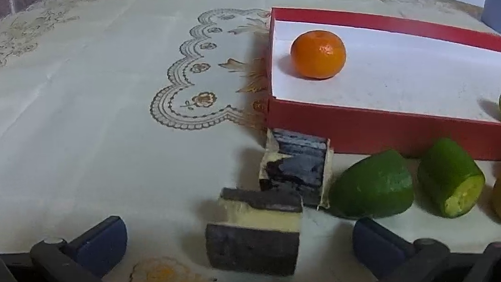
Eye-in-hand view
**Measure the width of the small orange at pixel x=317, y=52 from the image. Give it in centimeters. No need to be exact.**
about 4 cm

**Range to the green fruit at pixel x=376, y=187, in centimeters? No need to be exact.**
about 15 cm

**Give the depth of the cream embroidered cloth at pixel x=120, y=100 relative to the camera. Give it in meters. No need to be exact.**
about 0.25 m

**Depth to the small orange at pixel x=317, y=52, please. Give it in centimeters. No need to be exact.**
about 25 cm

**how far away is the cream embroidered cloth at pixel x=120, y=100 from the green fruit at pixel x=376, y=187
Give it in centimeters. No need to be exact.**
about 19 cm

